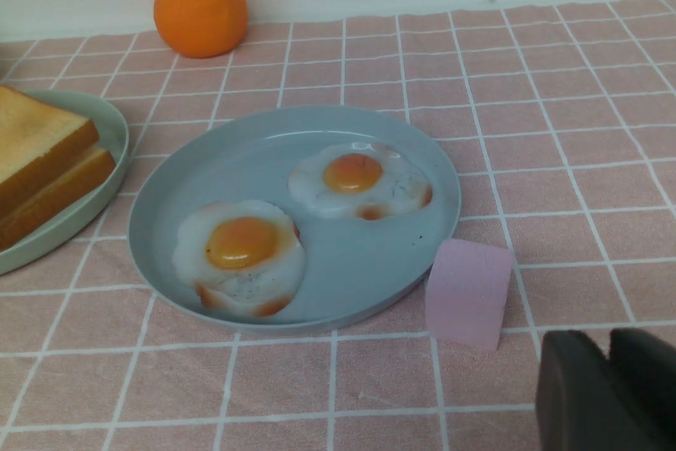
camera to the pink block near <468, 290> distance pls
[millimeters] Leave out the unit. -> 249
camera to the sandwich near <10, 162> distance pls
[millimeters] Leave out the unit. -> 321
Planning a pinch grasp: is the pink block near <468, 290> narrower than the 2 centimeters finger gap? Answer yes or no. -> No
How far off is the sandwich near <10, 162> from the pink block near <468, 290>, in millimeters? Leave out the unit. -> 263
